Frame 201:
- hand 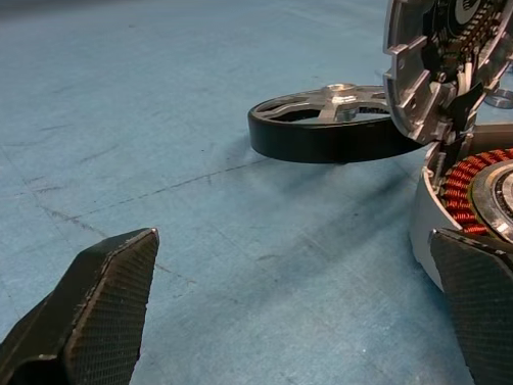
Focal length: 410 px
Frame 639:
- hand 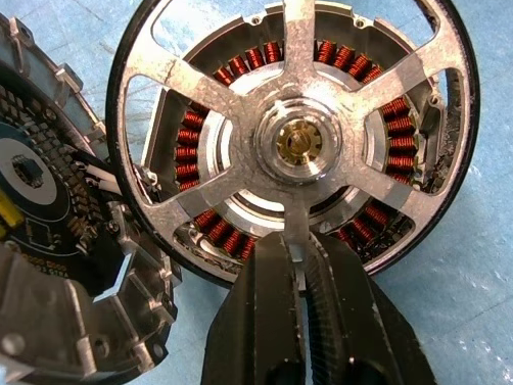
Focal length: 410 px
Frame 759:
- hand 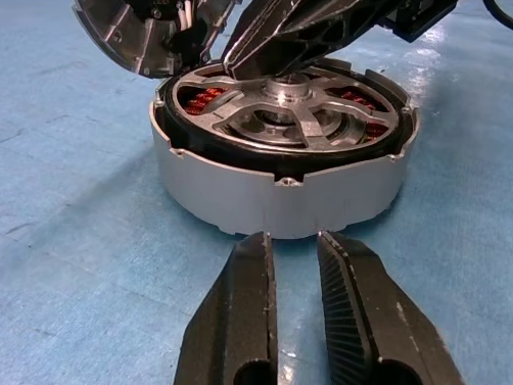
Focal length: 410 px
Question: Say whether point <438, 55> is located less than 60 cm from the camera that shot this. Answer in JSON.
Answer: {"answer": true}

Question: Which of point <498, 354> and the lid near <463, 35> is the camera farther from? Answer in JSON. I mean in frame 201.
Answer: {"answer": "lid near <463, 35>"}

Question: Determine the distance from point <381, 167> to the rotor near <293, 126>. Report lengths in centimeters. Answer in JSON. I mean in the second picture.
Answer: {"answer_cm": 3.8}

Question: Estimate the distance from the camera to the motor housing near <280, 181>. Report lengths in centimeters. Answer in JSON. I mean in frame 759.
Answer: {"answer_cm": 11.2}

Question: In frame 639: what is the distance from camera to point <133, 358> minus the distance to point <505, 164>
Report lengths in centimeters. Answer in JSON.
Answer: {"answer_cm": -5.9}

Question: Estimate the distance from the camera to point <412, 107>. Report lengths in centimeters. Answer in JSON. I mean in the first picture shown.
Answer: {"answer_cm": 12.5}

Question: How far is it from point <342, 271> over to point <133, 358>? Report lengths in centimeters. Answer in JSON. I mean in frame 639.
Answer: {"answer_cm": 4.3}

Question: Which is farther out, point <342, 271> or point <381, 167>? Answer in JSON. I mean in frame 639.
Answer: {"answer": "point <381, 167>"}

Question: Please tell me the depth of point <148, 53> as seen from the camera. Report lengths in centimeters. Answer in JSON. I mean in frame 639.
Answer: {"answer_cm": 8.6}

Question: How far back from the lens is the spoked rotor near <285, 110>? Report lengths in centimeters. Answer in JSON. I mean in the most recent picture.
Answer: {"answer_cm": 13.7}

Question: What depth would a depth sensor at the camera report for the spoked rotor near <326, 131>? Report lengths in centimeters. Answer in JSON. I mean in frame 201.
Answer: {"answer_cm": 15.0}

